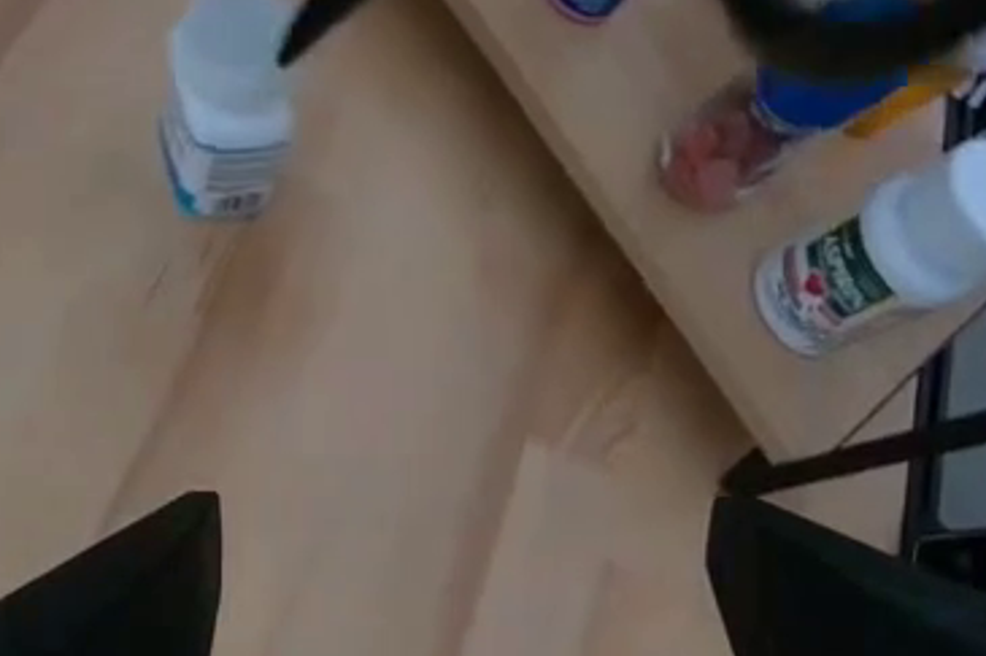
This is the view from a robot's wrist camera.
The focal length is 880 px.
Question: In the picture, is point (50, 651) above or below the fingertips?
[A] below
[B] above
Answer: A

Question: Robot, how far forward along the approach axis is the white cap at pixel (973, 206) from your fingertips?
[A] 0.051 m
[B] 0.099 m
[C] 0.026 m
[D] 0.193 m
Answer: D

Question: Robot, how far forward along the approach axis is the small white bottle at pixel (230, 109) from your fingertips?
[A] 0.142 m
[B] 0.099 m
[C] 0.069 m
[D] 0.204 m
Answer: D

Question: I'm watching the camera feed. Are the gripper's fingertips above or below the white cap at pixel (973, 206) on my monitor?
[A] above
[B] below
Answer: B

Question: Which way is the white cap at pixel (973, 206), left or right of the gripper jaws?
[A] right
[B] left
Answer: A

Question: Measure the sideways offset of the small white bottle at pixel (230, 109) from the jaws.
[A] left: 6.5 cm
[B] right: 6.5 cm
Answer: A

